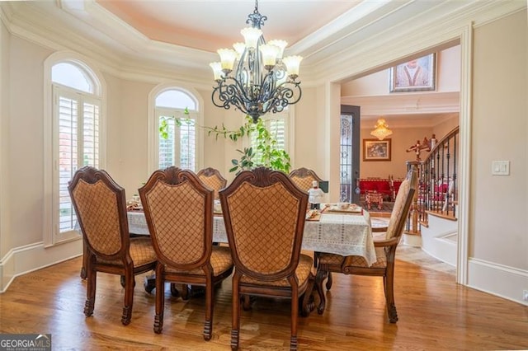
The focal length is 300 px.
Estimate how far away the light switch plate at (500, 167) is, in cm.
265.4
